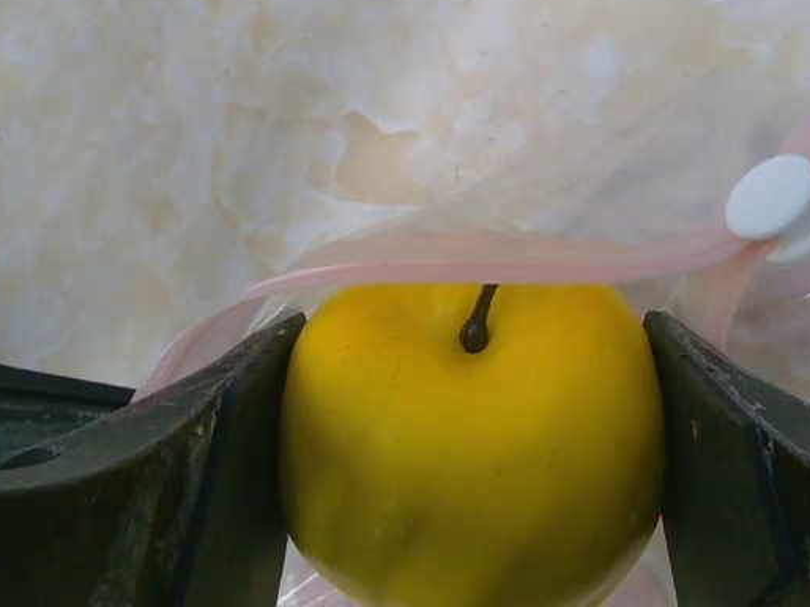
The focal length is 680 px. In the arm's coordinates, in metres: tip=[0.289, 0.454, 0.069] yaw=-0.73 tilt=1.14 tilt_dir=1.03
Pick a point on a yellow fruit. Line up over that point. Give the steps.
Yellow fruit: pixel (470, 464)
Where the gripper would land: (483, 327)
Gap right in the image ≈ 0.016 m
Gap up in the image ≈ -0.024 m
Image right, in the arm's axes = (cos(yaw), sin(yaw)) = (cos(-0.73), sin(-0.73)) = (0.745, -0.667)
Image up, in the arm's axes = (-sin(yaw), cos(yaw)) = (0.667, 0.745)
Move = gap right × image right + gap up × image up = 0.016 × (0.745, -0.667) + (-0.024) × (0.667, 0.745) = (-0.004, -0.029) m
New position = tip + move = (0.289, 0.454) + (-0.004, -0.029) = (0.285, 0.425) m
Distance to move = √((-0.004)² + (-0.029)²) = 0.029 m
Lined up before moving (within 0.02 m)? 0.029 ≥ 0.02, so no
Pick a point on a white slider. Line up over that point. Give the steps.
White slider: pixel (777, 208)
Where the gripper would land: (483, 327)
Gap right in the image ≈ 0.063 m
Gap up in the image ≈ 0.033 m
Image right, in the arm's axes = (cos(yaw), sin(yaw)) = (cos(-0.73), sin(-0.73)) = (0.745, -0.667)
Image up, in the arm's axes = (-sin(yaw), cos(yaw)) = (0.667, 0.745)
Move = gap right × image right + gap up × image up = 0.063 × (0.745, -0.667) + 0.033 × (0.667, 0.745) = (0.069, -0.017) m
New position = tip + move = (0.289, 0.454) + (0.069, -0.017) = (0.358, 0.437) m
Distance to move = √(0.069² + (-0.017)²) = 0.071 m
Lined up before moving (within 0.02 m)? 0.071 ≥ 0.02, so no
